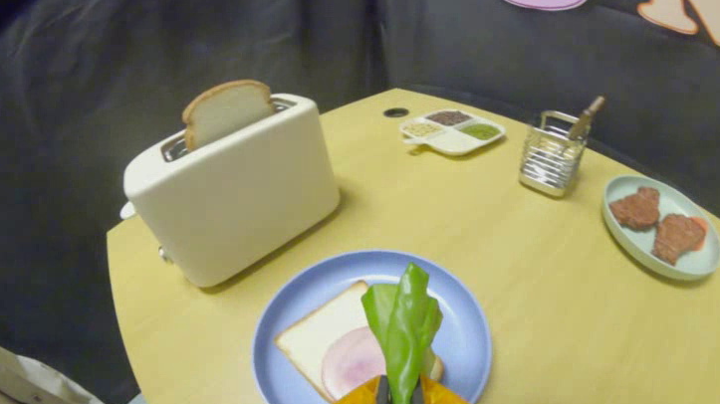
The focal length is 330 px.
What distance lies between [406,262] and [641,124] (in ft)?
1.965

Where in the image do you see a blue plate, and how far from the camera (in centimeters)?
(457, 303), 27.7 centimeters

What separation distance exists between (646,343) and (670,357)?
38mm

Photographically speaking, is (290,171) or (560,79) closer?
(290,171)

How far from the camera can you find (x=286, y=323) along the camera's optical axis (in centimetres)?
29.5

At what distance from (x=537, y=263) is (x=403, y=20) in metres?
0.847

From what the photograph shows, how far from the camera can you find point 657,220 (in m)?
0.310

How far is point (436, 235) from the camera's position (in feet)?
1.255

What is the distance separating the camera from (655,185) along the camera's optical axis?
361 mm

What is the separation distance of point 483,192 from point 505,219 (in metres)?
0.066

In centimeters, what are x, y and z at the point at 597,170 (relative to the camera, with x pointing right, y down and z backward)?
(38.9, -8.0, -44.5)

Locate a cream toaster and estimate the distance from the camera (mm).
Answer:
[238,193], 319 mm

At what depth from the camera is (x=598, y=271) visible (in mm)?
292

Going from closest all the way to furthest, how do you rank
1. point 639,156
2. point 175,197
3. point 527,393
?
point 527,393
point 175,197
point 639,156

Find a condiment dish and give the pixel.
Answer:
(452,132)

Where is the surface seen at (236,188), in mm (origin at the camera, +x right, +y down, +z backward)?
(-124, -19, -314)

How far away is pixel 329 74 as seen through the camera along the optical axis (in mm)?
880

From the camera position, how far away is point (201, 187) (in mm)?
289

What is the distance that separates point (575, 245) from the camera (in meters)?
0.329

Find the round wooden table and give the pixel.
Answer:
[557,332]

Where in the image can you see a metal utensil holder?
(553, 154)

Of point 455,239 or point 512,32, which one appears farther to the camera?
point 512,32

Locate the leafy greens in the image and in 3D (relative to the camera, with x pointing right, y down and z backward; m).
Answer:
(402, 328), at (0.018, 0.065, -0.135)
